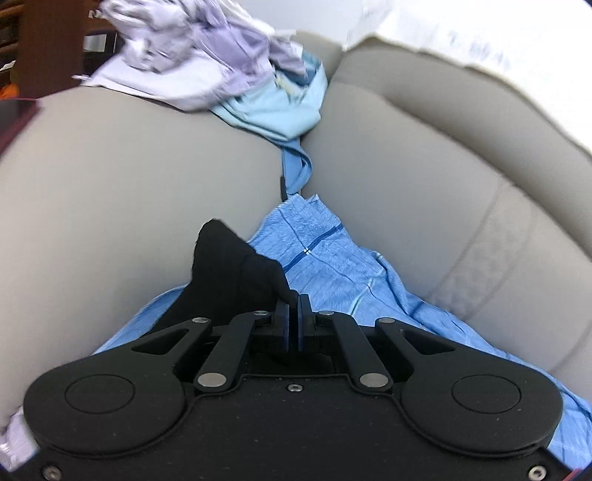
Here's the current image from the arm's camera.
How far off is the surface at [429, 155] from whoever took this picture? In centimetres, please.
38.3 centimetres

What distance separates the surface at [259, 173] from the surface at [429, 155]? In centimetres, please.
25.7 centimetres

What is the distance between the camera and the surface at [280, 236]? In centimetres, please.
37.0 centimetres

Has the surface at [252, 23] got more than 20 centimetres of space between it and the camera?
yes

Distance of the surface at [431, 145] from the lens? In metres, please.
0.381 metres

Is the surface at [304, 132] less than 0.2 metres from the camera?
no

